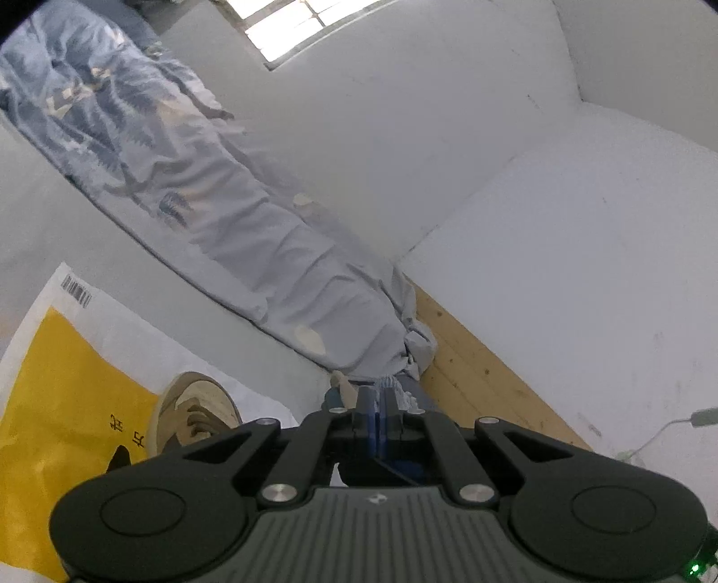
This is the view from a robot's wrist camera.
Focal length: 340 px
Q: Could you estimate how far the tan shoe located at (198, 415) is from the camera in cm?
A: 20.6 centimetres.
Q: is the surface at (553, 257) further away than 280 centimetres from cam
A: No.
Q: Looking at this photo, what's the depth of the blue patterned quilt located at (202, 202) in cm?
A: 66.6 centimetres.
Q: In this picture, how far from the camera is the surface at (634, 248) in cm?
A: 118.1 centimetres.
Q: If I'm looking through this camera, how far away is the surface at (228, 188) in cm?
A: 74.0 centimetres.
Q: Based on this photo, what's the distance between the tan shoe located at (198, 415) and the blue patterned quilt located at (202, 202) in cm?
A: 62.9 centimetres.
